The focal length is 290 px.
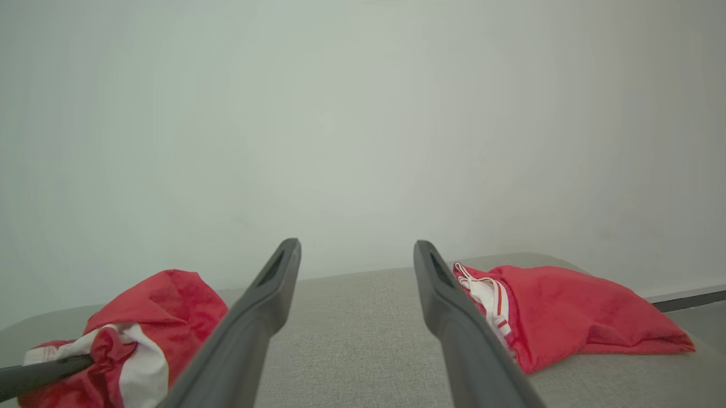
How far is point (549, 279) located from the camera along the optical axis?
0.357 m

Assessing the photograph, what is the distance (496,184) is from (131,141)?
85.0 cm

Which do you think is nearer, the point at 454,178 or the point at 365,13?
the point at 365,13

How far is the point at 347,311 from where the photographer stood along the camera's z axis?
0.394 metres

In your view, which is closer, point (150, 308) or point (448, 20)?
point (150, 308)

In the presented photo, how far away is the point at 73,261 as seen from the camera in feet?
2.343

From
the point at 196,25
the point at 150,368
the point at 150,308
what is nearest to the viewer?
the point at 150,368

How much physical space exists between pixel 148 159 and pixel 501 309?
2.497ft

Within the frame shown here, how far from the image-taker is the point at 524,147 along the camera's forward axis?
0.664 metres

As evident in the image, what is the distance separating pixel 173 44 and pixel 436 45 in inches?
21.95

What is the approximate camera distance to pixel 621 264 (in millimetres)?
750

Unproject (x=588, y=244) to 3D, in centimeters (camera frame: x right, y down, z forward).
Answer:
(57.7, 10.4, 73.1)

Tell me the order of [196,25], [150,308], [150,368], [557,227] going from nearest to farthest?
[150,368] < [150,308] < [196,25] < [557,227]

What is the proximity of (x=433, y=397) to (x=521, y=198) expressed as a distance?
22.64 inches

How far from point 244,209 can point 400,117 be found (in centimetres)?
42.1

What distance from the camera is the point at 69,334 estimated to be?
41.7cm

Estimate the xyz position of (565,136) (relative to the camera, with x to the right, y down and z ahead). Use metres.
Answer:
(0.462, -0.155, 0.658)

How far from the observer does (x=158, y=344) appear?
25.9 centimetres

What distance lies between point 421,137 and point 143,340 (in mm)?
587

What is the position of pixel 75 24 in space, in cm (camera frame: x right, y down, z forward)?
(-61.7, -38.7, 58.3)

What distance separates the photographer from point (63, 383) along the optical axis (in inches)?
8.72

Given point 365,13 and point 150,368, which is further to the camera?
point 365,13

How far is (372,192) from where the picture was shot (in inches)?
26.95
